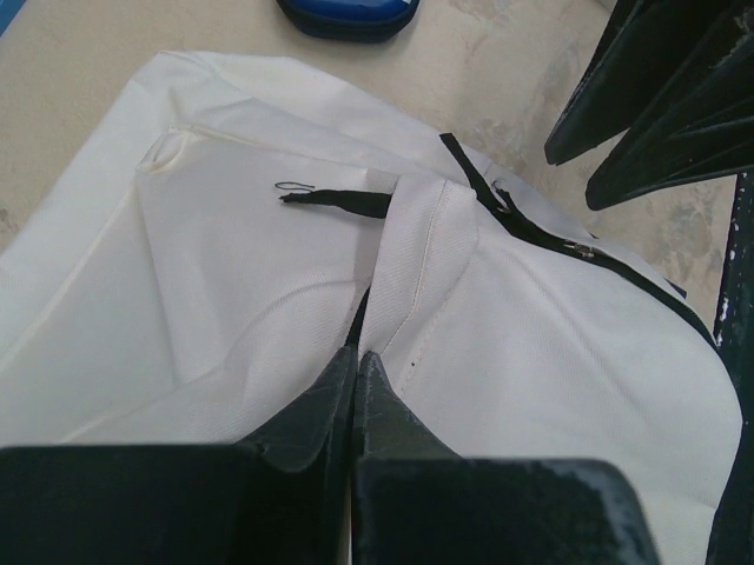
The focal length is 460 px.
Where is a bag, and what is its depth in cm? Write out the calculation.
Position in the image: (349, 20)
Opposite edges: (292, 21), (409, 21)
Size in the image = 409 - 292 = 117 px
Real size ≈ 8.0 cm
Depth = focal length × real size / size in the image = 460 × 8.0 / 117 = 31.5 cm
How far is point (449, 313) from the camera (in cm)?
19.9
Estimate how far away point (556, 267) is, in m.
0.213
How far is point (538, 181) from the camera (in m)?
0.333
